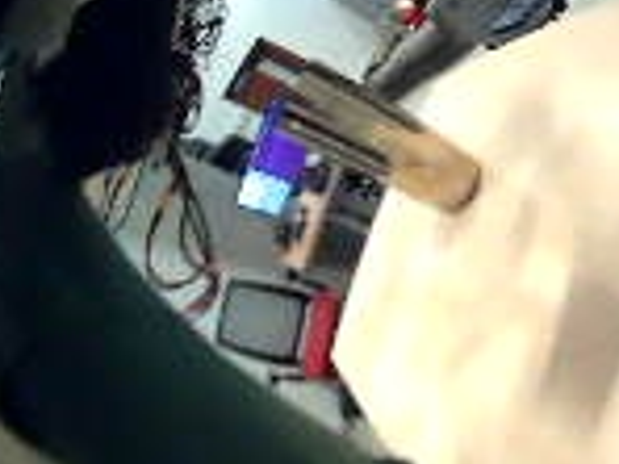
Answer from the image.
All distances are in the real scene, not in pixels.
Please estimate how far pixel x=349, y=415 lies from pixel x=483, y=165. 2.41 metres
Which one is farther, camera-wise: pixel x=340, y=123 or pixel x=349, y=415? pixel x=349, y=415
Estimate how far pixel x=324, y=269 lies from pixel x=261, y=177 in the physical scene. 0.97 metres
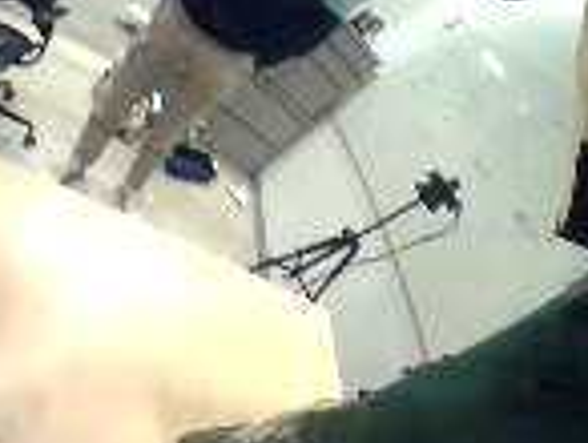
Please estimate how far pixel x=38, y=227 lies from pixel x=86, y=291. 0.12 metres
Which one is farther, camera-wise: pixel x=336, y=267 or pixel x=372, y=171? pixel x=372, y=171
Estimate how far pixel x=291, y=90 lies from pixel x=147, y=247 in the physical scene. 1.82 metres
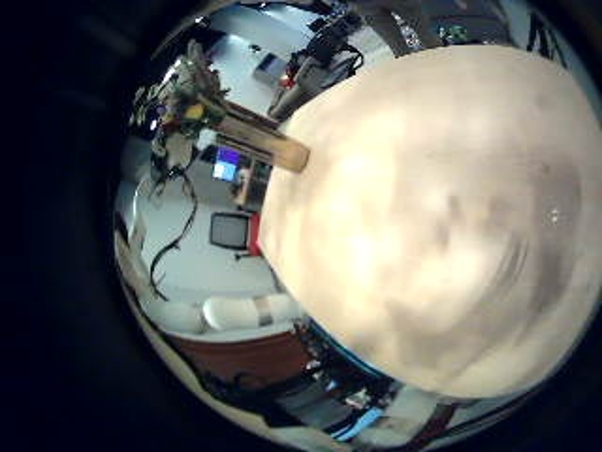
Please estimate how far pixel x=294, y=238 lies from pixel x=475, y=270. 0.41 metres
Which one is farther, camera-wise: pixel x=475, y=270 or pixel x=454, y=183? pixel x=454, y=183
Estimate how far pixel x=490, y=168 lies from pixel x=337, y=189 in the physical scene. 0.27 metres
